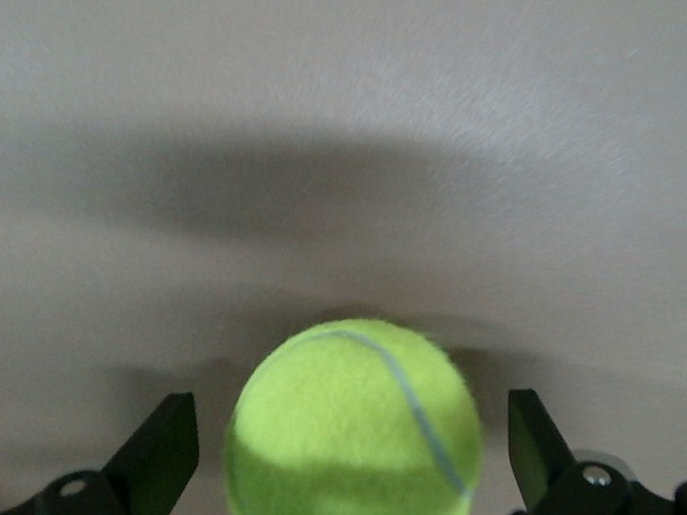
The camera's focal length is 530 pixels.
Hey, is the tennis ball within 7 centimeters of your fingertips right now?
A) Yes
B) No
A
